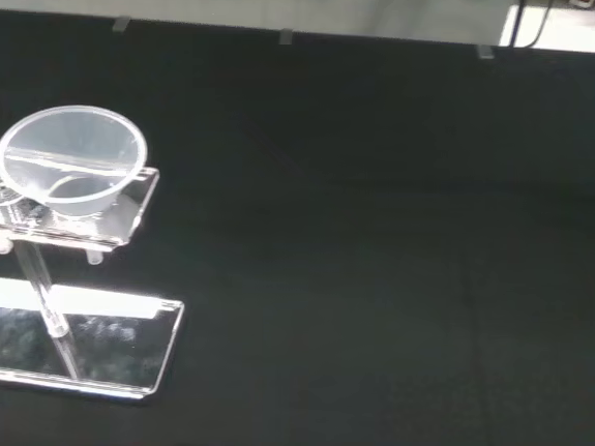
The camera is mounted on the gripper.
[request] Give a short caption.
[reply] Translucent cup on a clear stand
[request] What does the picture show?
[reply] A translucent round container sits on a clear plastic two-level stand at the left, against a large black surface with a light strip along the top.
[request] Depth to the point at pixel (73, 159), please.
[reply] 0.444m
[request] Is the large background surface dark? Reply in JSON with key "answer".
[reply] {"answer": "yes"}
